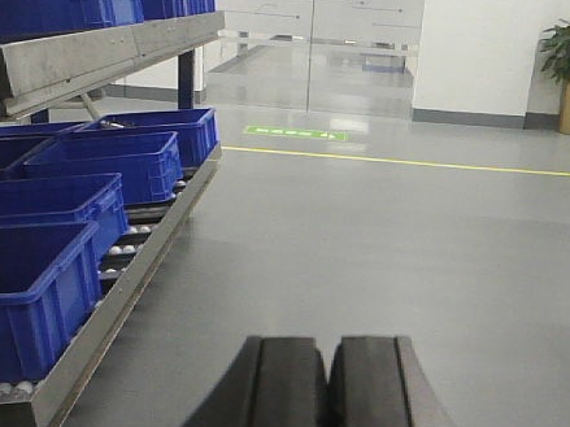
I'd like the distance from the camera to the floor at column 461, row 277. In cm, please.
It's 244.3cm away.

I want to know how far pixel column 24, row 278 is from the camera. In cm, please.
Pixel column 24, row 278 sits about 141.7cm away.

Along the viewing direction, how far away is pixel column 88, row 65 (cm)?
Pixel column 88, row 65 sits about 117.8cm away.

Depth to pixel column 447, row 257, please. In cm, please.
The depth is 262.0cm.

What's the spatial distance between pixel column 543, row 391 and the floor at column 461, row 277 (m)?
I'd say 0.728m.

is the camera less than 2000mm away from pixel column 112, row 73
yes

